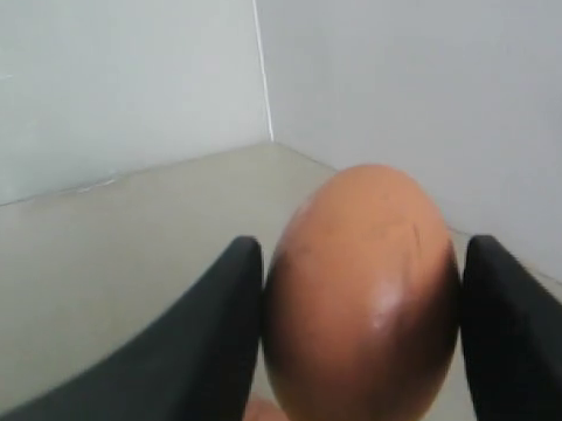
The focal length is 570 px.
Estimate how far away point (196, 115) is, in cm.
83.0
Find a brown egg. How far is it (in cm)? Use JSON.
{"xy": [360, 329], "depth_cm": 10.1}
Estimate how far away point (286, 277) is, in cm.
10.9
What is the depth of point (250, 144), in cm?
89.0
